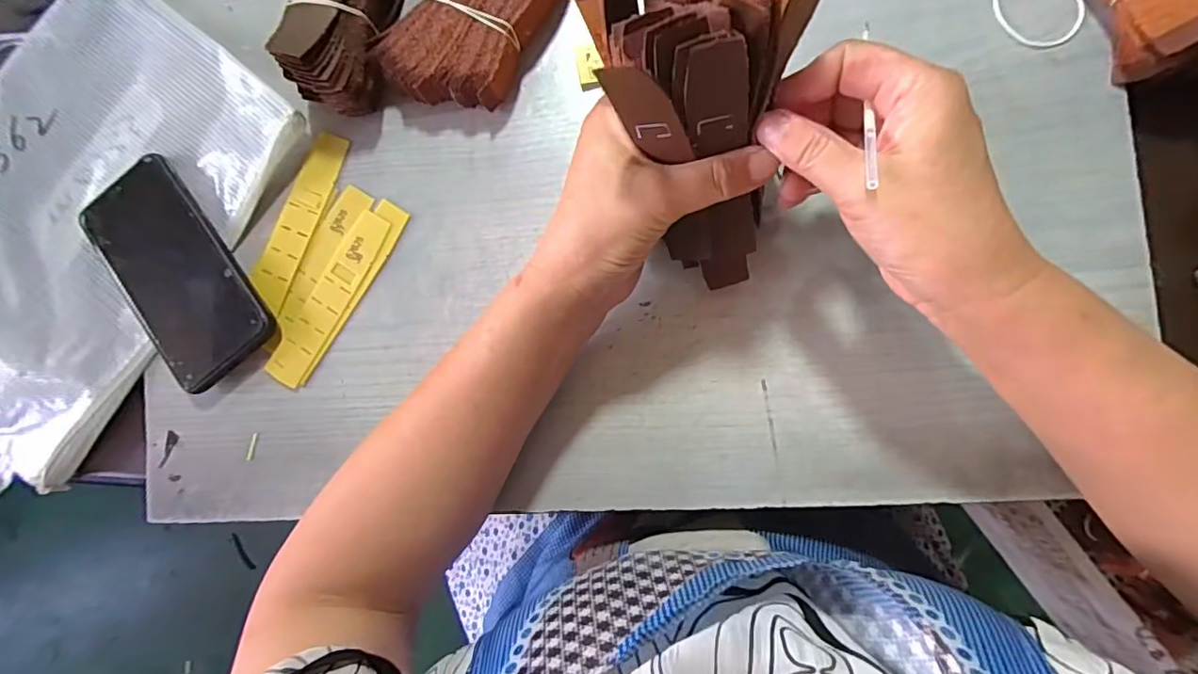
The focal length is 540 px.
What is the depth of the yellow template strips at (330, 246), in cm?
36.7
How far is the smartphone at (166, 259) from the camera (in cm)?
37.0
